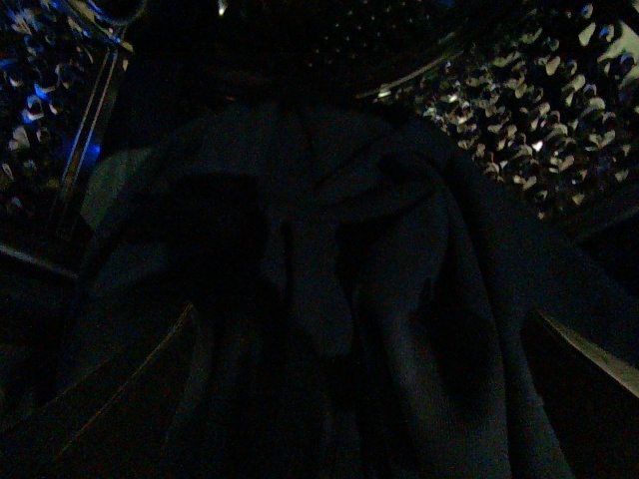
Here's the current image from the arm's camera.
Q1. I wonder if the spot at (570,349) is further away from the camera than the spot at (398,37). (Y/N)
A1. N.

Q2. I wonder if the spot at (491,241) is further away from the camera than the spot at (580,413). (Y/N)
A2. Y.

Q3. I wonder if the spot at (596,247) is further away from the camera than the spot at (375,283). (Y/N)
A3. Y.

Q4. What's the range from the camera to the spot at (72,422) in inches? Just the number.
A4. 2.5

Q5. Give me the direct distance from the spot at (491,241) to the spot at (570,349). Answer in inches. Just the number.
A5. 3.3

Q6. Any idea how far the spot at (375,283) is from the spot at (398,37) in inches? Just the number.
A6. 15.1

